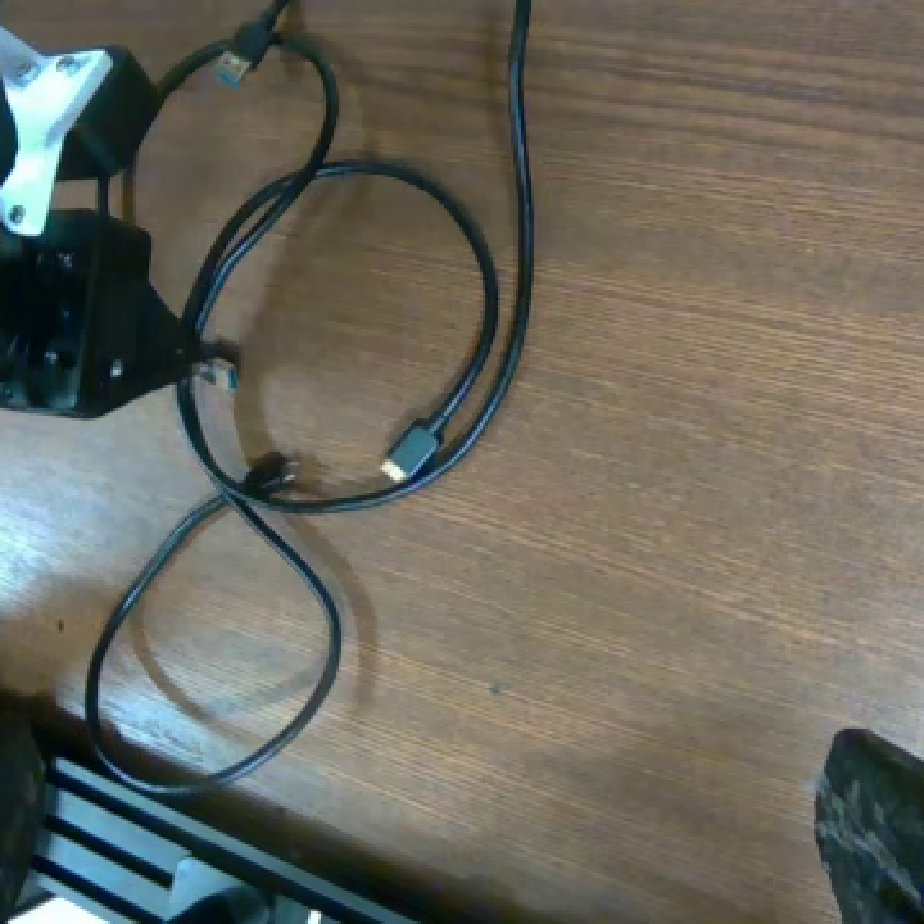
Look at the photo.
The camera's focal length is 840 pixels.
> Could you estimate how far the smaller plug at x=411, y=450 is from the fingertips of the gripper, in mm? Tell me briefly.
From the fingertips, the distance to the smaller plug at x=411, y=450 comes to 261 mm.
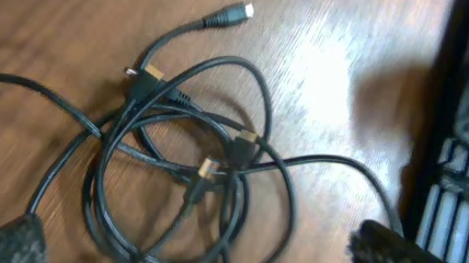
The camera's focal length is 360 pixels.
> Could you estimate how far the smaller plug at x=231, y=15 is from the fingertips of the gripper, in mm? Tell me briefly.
From the fingertips, the distance to the smaller plug at x=231, y=15 comes to 235 mm.
